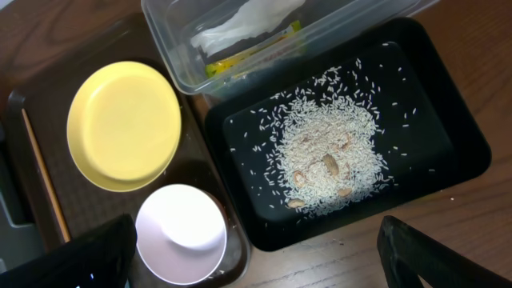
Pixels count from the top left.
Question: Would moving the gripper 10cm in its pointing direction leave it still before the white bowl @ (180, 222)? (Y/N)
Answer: Y

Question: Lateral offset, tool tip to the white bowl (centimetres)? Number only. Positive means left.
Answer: 10.2

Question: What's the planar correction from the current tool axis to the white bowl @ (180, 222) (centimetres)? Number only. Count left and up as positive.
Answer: 10.2, -17.6

